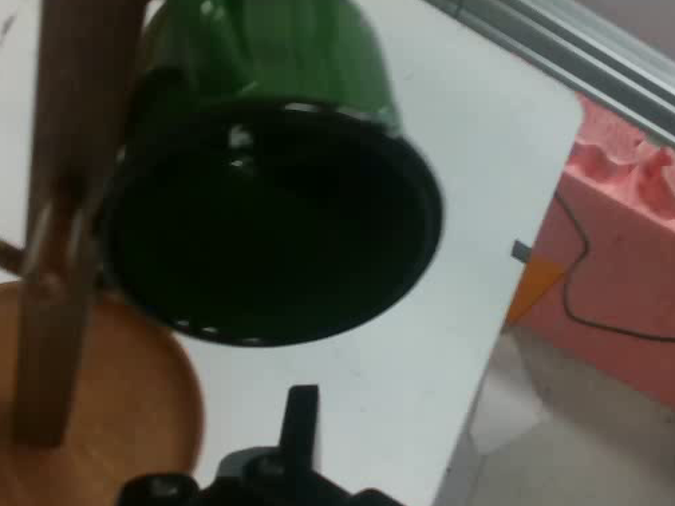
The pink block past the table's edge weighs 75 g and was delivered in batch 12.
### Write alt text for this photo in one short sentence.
A green mug hangs tilted by a wooden stand above a white tabletop.

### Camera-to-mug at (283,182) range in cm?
27.8

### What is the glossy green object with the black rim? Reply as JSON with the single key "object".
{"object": "mug"}

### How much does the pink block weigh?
The pink block weighs 75 g.

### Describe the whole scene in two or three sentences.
A glossy green mug with a black rim is tilted so its dark opening faces the camera, beside a wooden post with pegs and a round, orange-brown base. Behind them is a white tabletop, with a pink, bumpy-topped block and a thin dark cable beyond its edge. Black gripper parts show at the bottom.

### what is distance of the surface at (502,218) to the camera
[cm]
58.7

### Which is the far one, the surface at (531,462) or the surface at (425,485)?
surface at (531,462)

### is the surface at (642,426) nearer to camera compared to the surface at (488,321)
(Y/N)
N

